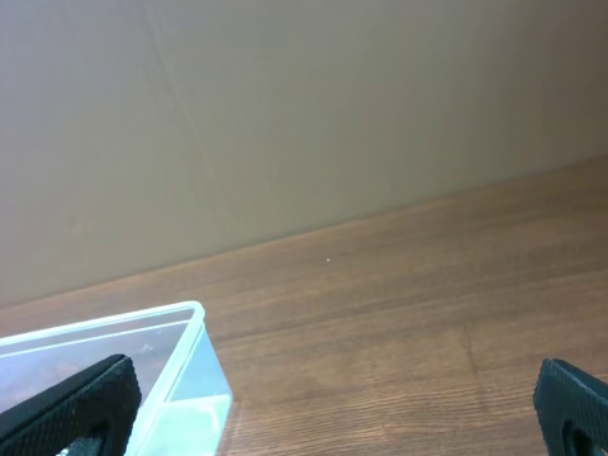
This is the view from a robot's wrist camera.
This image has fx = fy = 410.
how far ahead along the gripper direction is the container @ (196,336)
Tell me briefly. The axial distance from the jaws to the container @ (196,336) is 11.9 centimetres.
In this picture, the container @ (196,336) is left of the gripper or right? Tell me briefly. To grasp the container @ (196,336), the jaws have to slide left.
